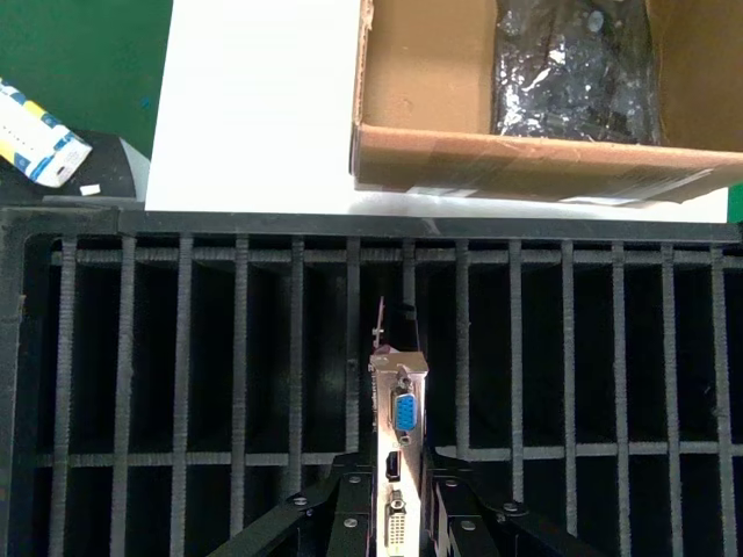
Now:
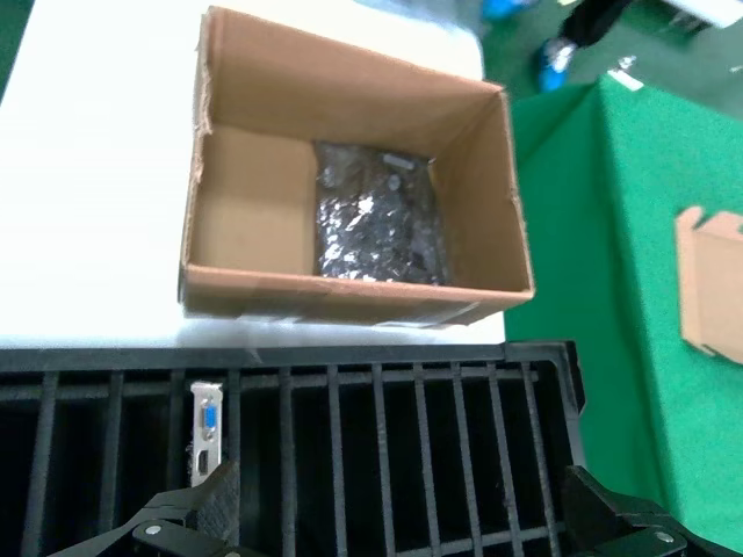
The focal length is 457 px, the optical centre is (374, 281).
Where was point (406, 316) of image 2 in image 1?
[603, 189]
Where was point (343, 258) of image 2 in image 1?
[525, 122]
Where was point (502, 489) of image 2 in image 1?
[713, 396]
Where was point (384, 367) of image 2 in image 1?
[576, 246]
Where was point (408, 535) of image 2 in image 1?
[587, 425]
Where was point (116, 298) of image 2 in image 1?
[291, 171]
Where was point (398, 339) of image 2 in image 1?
[586, 218]
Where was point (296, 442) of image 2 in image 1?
[469, 321]
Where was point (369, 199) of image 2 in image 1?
[562, 46]
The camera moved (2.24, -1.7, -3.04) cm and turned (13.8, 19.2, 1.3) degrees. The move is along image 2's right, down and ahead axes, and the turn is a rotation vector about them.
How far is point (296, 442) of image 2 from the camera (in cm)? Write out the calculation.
Match in image 1: (469, 321)
Lens distortion: small
Without the rotation = (469, 321) rotated by (-13.8, -19.2, -1.3) degrees = (317, 436)
Disparity in x = 317 - 296 = 21 px
Pixels from centre = 317 - 374 = -57 px
Depth = (focal length * move right - pixels from centre * move ahead) / disparity = (457 * 2.24 - (-57) * (-3.04)) / 21 = (1023.68 - 173.28) / 21 = 850.4 / 21 = 40.5 cm
